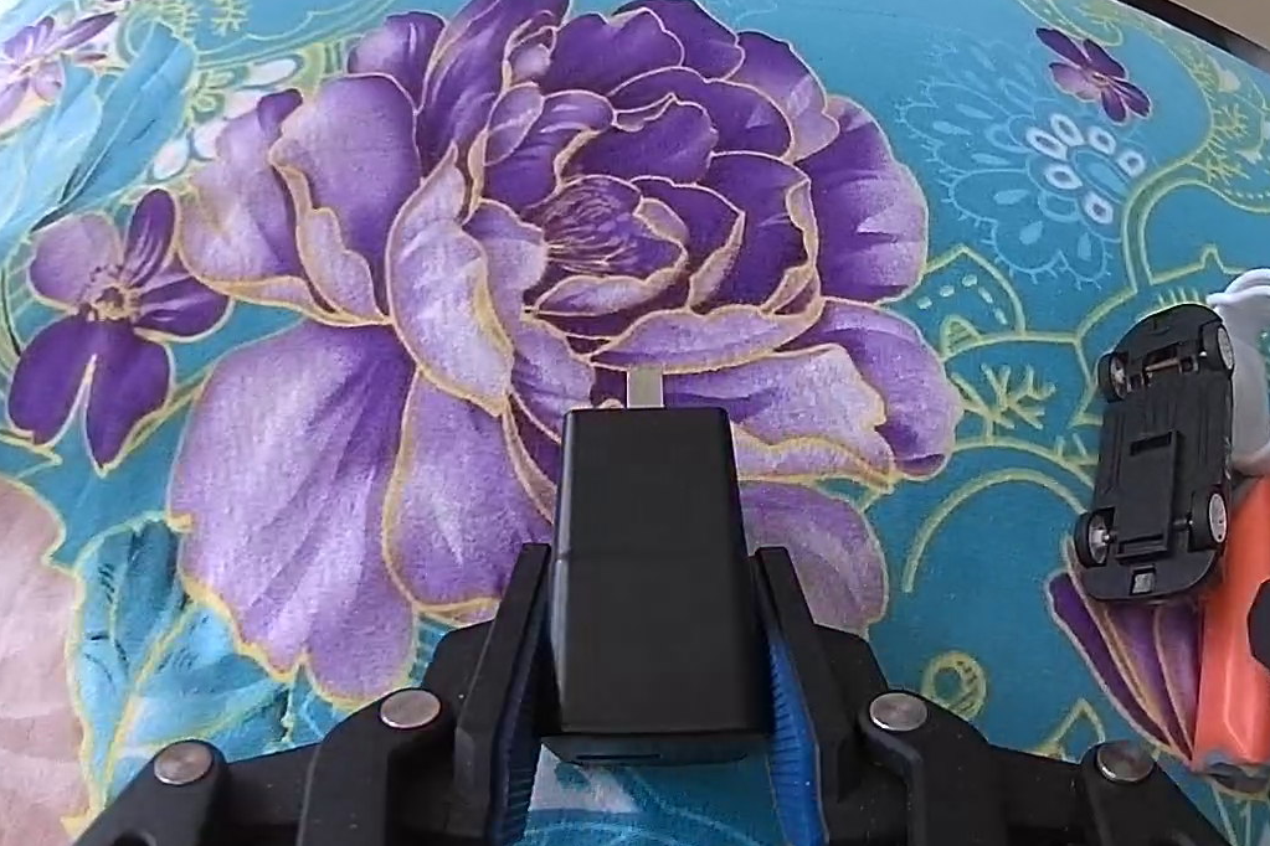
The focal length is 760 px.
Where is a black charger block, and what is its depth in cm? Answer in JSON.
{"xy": [647, 584], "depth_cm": 10.3}
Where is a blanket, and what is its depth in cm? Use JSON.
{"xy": [160, 88], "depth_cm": 19.8}
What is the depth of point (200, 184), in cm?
17.6
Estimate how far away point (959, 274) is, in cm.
17.7
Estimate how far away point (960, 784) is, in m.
0.063
